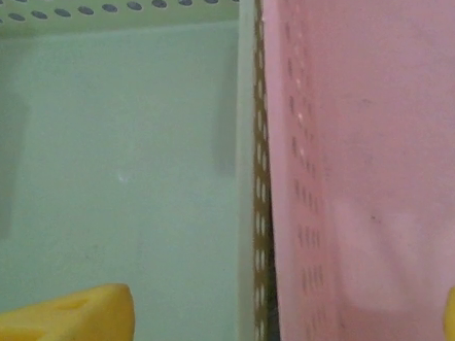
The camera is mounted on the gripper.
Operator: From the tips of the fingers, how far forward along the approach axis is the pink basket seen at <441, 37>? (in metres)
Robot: Approx. 0.148 metres.
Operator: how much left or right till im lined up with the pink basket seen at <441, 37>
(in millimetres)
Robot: Right: 80 millimetres.
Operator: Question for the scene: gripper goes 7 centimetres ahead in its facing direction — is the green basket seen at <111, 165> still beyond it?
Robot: Yep.
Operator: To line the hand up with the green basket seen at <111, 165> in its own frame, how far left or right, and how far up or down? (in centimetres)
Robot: Left: 9.7 centimetres, down: 3.0 centimetres.
